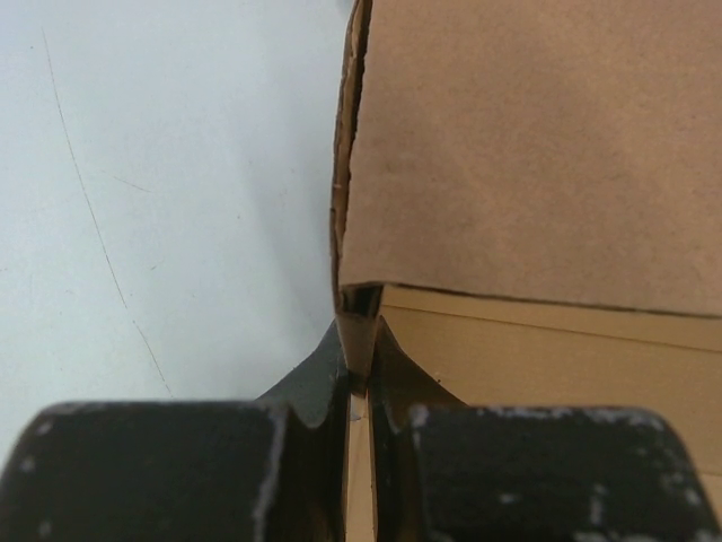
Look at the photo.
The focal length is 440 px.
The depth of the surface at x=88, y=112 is 266 mm.
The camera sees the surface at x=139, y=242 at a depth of 255 mm.
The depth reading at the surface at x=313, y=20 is 264 mm.
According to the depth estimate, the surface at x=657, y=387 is 223 mm from the camera.
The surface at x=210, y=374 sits 244 mm from the camera.
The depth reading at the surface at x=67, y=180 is 262 mm.
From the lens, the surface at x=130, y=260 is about 254 mm away.
